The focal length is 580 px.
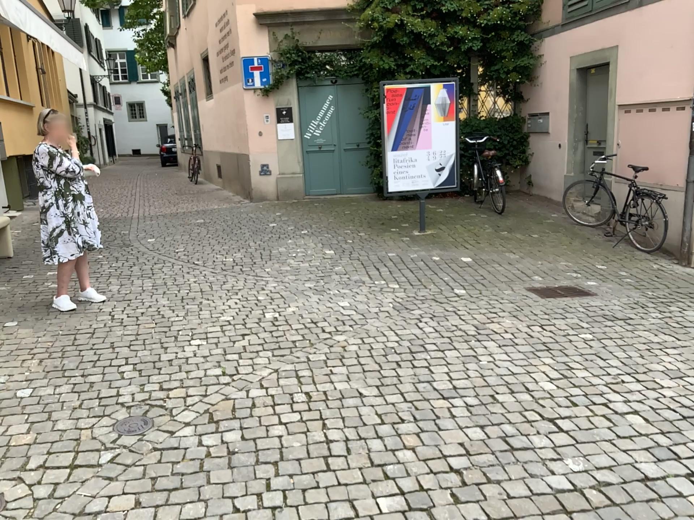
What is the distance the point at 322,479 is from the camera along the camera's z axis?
244cm

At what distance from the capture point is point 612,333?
4.24m

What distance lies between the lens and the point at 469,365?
362cm

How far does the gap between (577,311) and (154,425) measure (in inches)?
134

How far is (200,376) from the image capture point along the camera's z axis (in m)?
3.48

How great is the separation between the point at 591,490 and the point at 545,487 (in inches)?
7.3

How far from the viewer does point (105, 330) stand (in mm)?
4234

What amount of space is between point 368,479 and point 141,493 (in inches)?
36.7

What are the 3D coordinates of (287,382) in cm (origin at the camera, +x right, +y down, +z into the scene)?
(-32, 72, 341)

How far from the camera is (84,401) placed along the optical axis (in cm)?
315

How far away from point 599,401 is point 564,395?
0.18 meters

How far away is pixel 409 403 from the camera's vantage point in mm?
3125

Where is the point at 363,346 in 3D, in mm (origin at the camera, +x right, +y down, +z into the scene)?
(151, 590, 3953)

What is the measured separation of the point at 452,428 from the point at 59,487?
1779mm

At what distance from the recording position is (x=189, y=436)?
2799mm

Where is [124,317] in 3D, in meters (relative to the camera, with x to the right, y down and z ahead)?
(-1.70, 0.44, 4.54)

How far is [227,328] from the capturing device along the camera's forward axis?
4332 millimetres
